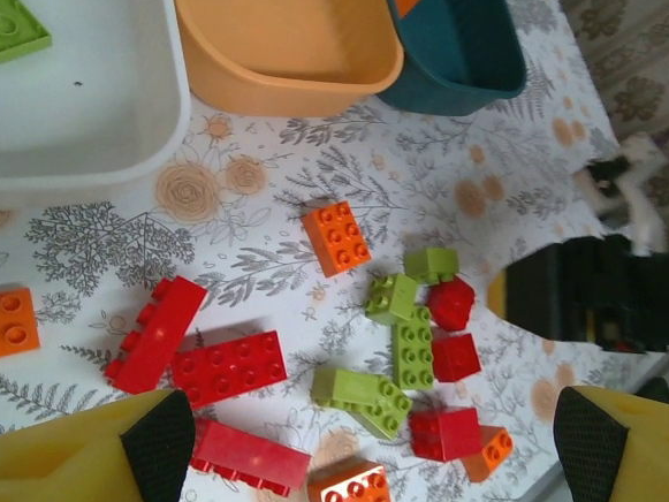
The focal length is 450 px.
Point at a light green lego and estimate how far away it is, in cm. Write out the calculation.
Pixel: (389, 303)
Endpoints: (384, 323), (399, 273)
Size in pixels = sqrt((399 - 384)^2 + (323 - 273)^2) = 52 px
Actual size: about 3.9 cm
Depth = focal length * actual size / size in pixels = 450 * 3.9 / 52 = 33.8 cm
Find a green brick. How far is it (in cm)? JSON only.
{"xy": [412, 334], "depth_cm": 34.2}
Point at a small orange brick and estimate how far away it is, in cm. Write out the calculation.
Pixel: (13, 314)
Endpoints: (6, 290), (16, 353)
Size in pixels = sqrt((16 - 6)^2 + (353 - 290)^2) = 64 px
Actual size: about 3.1 cm
Depth = focal length * actual size / size in pixels = 450 * 3.1 / 64 = 21.8 cm
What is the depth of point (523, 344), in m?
0.421
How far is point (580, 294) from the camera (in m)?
0.266
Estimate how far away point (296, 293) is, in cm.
31.2
